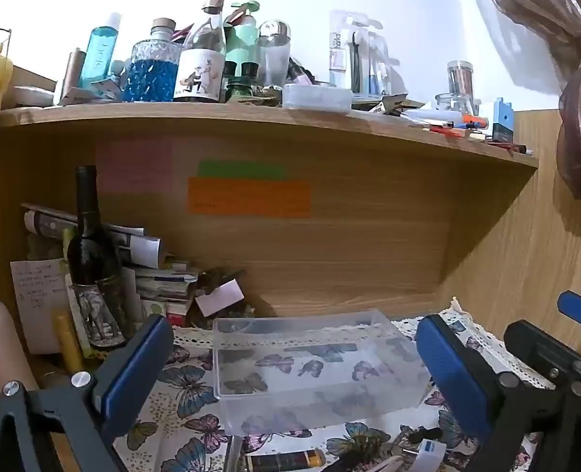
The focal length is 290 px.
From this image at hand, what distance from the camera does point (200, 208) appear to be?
1.551ft

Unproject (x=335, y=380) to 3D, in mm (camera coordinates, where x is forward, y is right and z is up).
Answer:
(381, 63, -207)

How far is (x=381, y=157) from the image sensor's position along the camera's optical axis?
0.508 metres

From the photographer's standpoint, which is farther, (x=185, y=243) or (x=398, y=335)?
(x=185, y=243)

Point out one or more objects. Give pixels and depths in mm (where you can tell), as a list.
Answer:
- orange note (250,198): 485 mm
- long shelf (247,119): 251 mm
- dark wine bottle (95,260): 284 mm
- butterfly-print cloth (181,407): 298 mm
- clear plastic box (319,369)

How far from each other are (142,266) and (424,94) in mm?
608

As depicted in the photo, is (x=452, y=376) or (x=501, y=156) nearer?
(x=452, y=376)

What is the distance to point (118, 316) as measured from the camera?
0.306 metres

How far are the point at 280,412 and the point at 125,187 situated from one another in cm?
41.5

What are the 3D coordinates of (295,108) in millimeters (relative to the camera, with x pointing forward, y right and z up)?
(246, 5, 114)

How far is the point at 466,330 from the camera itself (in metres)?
0.477

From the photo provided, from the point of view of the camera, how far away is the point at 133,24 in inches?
14.60

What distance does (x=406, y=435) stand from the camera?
10.77 inches

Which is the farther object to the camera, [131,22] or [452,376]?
[131,22]

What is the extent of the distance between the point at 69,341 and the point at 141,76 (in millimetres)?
354

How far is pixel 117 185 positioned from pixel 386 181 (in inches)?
19.02

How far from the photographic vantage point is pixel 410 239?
0.561 meters

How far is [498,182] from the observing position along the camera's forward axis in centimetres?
42.3
